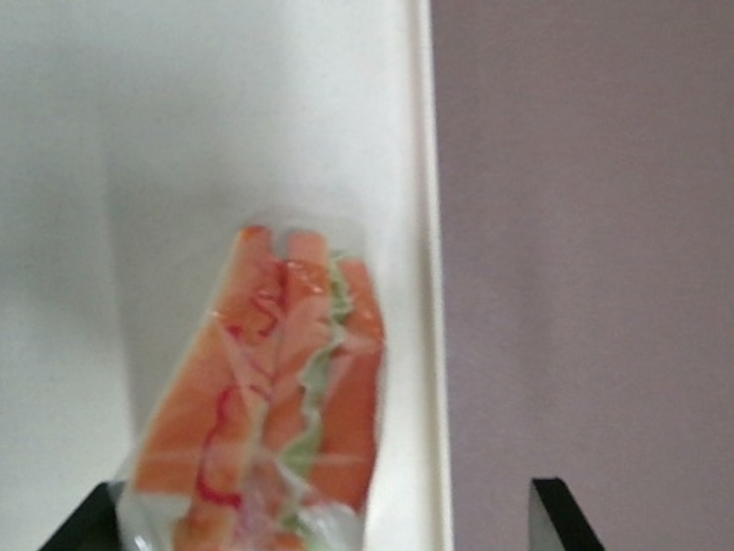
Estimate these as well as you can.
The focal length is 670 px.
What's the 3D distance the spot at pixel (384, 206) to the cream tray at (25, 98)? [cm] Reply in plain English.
The distance from the spot at pixel (384, 206) to the cream tray at (25, 98) is 12.1cm.
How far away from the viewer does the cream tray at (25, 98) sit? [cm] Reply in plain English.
The cream tray at (25, 98) appears at a camera distance of 21.4cm.
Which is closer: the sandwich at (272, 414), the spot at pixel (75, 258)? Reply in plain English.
Of the spot at pixel (75, 258) and the sandwich at (272, 414), the one nearer the lens is the sandwich at (272, 414).
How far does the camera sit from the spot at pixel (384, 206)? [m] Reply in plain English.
The range from the camera to the spot at pixel (384, 206) is 0.230m.
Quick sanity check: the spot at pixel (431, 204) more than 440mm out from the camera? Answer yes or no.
No.
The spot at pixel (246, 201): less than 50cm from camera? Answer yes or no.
Yes.
